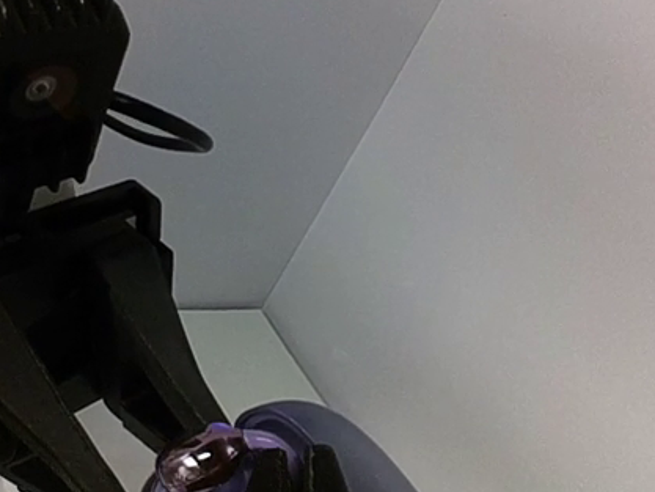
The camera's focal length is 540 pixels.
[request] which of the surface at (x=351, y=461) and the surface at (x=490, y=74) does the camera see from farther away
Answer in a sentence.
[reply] The surface at (x=490, y=74) lies farther out.
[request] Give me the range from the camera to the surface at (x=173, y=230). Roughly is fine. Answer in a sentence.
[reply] I'd say 657 millimetres.
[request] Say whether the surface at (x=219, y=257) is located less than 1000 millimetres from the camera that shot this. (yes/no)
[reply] yes
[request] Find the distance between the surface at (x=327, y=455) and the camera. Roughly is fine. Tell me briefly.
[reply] Roughly 90 millimetres from the viewpoint.
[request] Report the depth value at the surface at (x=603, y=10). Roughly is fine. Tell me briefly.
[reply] Roughly 492 millimetres from the viewpoint.
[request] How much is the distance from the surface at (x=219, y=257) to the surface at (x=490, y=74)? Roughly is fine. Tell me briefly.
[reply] Somewhere around 429 millimetres.
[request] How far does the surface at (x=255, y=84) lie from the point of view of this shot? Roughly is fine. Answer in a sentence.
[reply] That's 582 millimetres.
